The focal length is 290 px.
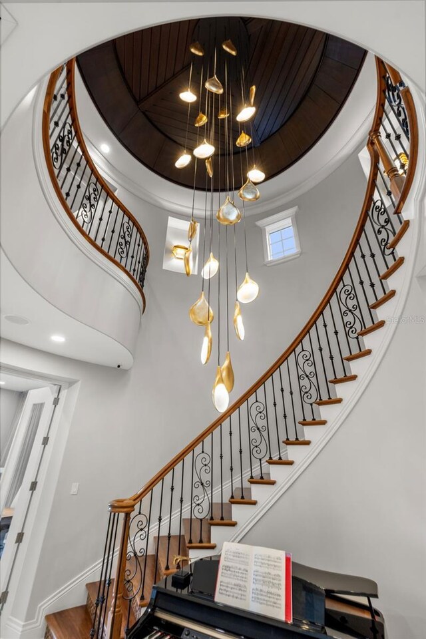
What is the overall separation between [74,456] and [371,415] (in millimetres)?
3091

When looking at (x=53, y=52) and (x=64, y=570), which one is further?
(x=64, y=570)

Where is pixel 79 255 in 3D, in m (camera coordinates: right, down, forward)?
(-1.17, -0.56, 2.54)

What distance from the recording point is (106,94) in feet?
15.0

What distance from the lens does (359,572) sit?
2213mm

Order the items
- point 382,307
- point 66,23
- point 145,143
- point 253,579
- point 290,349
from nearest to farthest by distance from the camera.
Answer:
point 66,23
point 253,579
point 382,307
point 290,349
point 145,143

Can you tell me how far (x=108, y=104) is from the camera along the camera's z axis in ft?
15.3

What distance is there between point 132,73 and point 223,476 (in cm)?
621

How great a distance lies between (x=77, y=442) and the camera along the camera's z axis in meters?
3.33

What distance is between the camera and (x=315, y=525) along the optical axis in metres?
2.51

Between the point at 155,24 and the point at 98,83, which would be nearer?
the point at 155,24

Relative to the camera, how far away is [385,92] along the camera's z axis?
8.59ft

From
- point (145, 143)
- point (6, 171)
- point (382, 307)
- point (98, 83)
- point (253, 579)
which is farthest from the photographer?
point (145, 143)

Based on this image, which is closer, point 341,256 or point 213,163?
point 341,256

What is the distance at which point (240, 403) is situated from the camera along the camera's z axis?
314 cm

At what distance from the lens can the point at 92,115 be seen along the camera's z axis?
456cm

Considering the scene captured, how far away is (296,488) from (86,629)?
7.58 feet

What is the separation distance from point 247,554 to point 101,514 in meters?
2.35

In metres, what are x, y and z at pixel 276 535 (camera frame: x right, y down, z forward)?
(0.58, 1.97, 2.65)

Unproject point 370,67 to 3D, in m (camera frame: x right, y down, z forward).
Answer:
(2.23, -3.58, 4.12)

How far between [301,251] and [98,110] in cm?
396

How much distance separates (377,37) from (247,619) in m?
2.85

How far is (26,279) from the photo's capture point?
5.54ft
